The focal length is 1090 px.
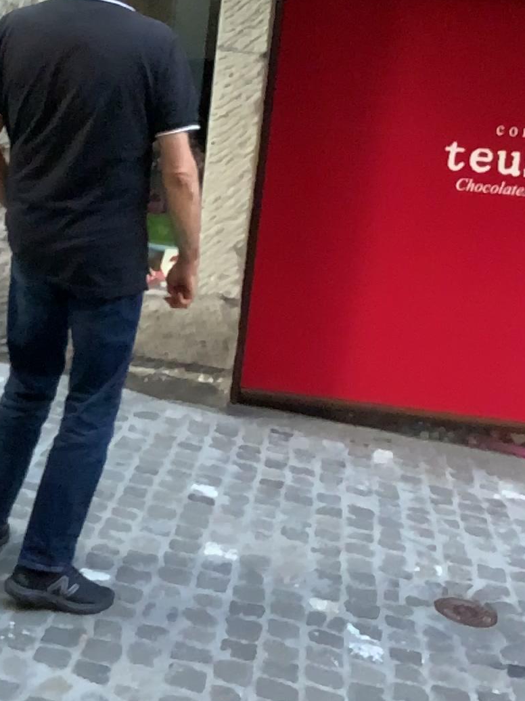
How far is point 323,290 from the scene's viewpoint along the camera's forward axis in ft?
15.7

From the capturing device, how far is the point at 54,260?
2.60 m

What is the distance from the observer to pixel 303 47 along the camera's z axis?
4580mm

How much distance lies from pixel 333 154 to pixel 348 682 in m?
2.56

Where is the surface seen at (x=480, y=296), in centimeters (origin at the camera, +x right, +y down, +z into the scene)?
(93, -23, 475)

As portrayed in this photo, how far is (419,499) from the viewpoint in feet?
13.5

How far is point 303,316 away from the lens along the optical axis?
4797 millimetres

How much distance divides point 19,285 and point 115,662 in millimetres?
957

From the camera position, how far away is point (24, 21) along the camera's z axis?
8.19 feet

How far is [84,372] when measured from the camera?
274 cm

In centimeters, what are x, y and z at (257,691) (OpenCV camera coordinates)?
(-1, 80, 256)

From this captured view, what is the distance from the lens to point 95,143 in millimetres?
2482

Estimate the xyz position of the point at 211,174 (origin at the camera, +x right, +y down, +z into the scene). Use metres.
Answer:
(-0.21, -0.74, 4.58)

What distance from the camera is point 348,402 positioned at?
191 inches

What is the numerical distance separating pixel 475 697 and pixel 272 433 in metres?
1.88
